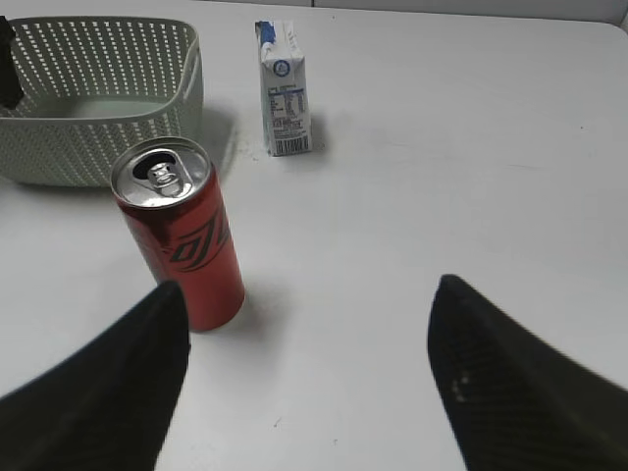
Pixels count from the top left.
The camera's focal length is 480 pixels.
Question: Point to the basket.
Answer: (99, 147)

Question: I want to know how far the surface at (195, 144) is from the camera. Use centimetres. A rough figure will do.
Answer: Roughly 29 cm from the viewpoint.

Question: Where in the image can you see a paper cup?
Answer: This photo doesn't show any paper cup.

Question: How far away does the surface at (116, 177) sit from the point where this was shot? Use centimetres. A rough figure will do.
Answer: Roughly 27 cm from the viewpoint.

